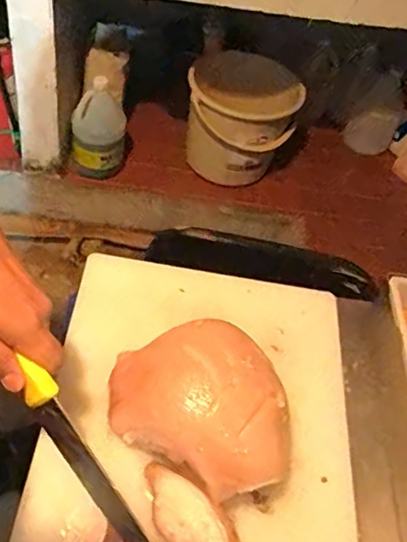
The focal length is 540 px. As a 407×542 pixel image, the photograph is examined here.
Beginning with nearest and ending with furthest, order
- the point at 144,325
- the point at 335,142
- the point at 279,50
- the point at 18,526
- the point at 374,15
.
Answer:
the point at 18,526 → the point at 144,325 → the point at 374,15 → the point at 279,50 → the point at 335,142

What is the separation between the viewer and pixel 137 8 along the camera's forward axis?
1.623 metres

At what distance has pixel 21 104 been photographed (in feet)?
4.281

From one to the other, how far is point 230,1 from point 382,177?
0.833 meters

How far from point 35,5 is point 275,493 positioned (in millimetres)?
1040

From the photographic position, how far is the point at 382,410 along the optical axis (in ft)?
1.950

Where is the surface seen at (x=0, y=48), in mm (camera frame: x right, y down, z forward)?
(-486, -534, 1224)

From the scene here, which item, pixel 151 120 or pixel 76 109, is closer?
pixel 76 109

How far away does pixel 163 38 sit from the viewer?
5.418 feet

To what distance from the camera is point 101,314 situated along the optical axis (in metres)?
0.596

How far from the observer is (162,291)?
63.5 centimetres

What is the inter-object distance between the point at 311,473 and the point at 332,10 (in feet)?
2.965

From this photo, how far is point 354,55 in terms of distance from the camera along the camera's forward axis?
4.999 feet

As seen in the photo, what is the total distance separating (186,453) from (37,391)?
13.9 centimetres

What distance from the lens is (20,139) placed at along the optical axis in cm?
136.1

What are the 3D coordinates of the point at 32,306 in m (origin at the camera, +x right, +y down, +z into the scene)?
(-0.137, 0.028, 0.424)

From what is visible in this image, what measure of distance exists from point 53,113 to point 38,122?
5.8cm

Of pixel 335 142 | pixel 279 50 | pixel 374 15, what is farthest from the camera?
pixel 335 142

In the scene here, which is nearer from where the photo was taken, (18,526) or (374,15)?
(18,526)

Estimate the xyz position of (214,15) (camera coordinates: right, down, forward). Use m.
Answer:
(0.032, -0.753, 1.558)

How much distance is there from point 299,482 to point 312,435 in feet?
0.153

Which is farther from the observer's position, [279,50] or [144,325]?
[279,50]

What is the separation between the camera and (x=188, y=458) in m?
0.479
